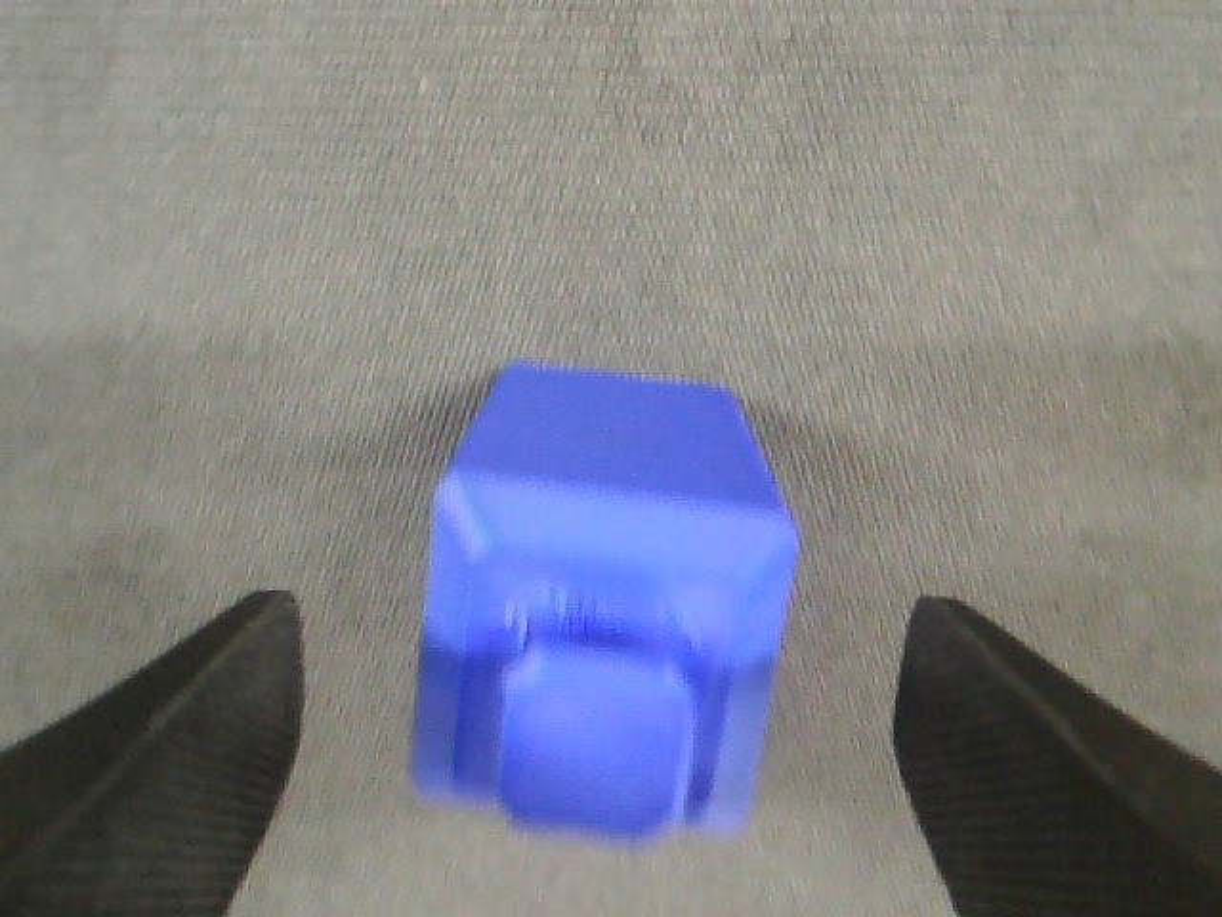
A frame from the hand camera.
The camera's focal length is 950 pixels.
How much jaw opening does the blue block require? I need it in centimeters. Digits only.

4.5

